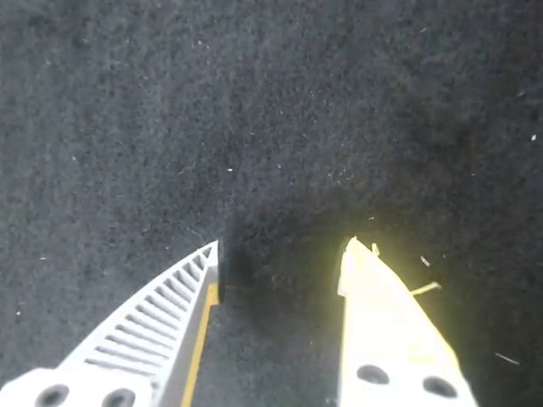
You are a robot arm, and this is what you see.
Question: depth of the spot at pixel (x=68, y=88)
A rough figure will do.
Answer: Roughly 13 centimeters

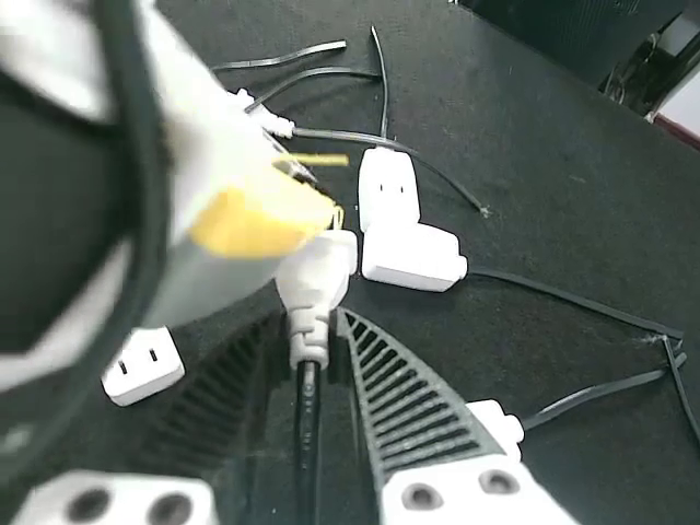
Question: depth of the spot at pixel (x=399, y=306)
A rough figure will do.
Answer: Roughly 26 centimeters

